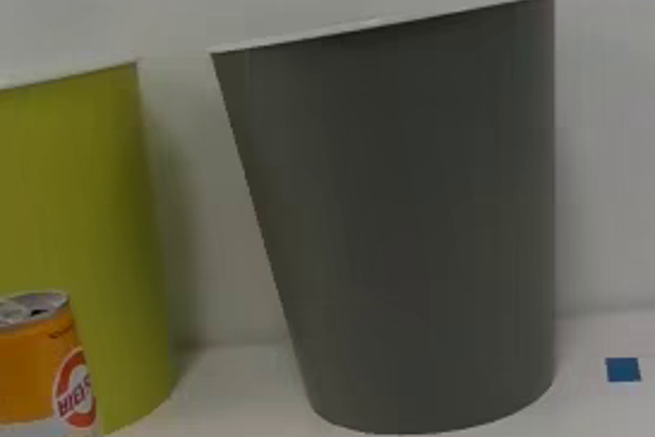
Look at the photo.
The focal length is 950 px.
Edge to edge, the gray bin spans 6.5 inches.
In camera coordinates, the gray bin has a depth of 19.3 inches.
